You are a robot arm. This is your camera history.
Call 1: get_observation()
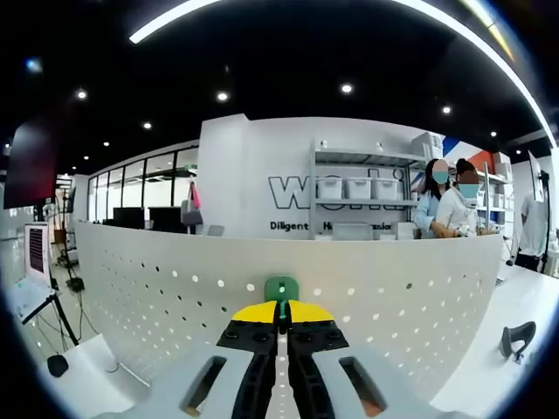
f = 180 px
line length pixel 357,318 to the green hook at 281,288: 3in
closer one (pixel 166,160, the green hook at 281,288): the green hook at 281,288
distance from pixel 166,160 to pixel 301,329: 171in
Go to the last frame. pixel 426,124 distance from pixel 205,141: 147in
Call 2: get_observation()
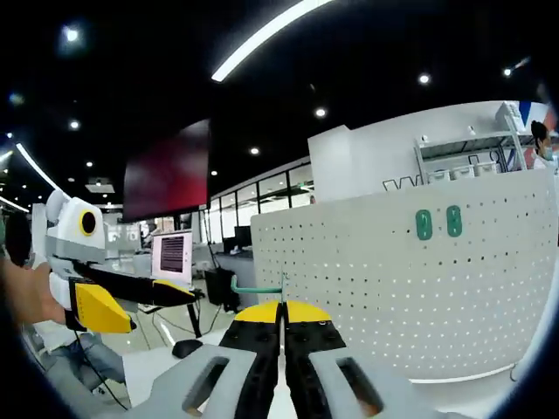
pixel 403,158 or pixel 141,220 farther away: pixel 403,158
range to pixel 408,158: 81in
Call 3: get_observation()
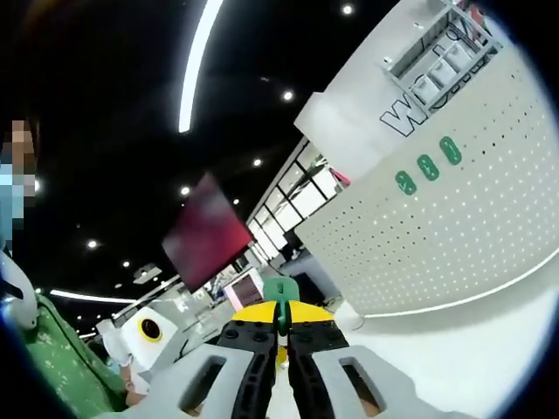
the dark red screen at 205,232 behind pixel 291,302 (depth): 25in
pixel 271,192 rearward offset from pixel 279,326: 203in
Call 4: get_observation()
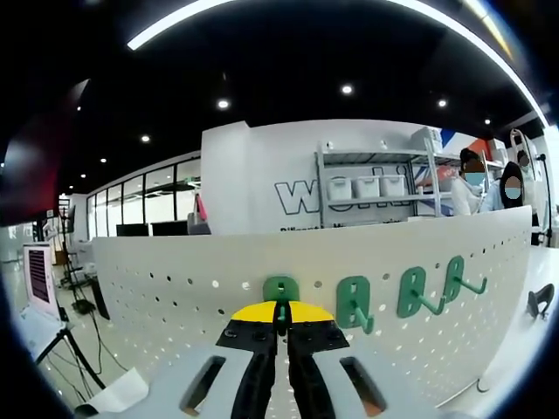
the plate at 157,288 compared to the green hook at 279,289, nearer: the green hook
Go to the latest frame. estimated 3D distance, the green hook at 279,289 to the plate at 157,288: 5in
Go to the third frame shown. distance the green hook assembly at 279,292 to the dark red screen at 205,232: 28in
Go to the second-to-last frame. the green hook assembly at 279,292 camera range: 5in
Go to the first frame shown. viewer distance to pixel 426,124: 87in
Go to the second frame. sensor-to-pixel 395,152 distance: 85in
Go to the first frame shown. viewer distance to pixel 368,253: 5in
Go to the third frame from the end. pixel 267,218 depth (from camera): 17in
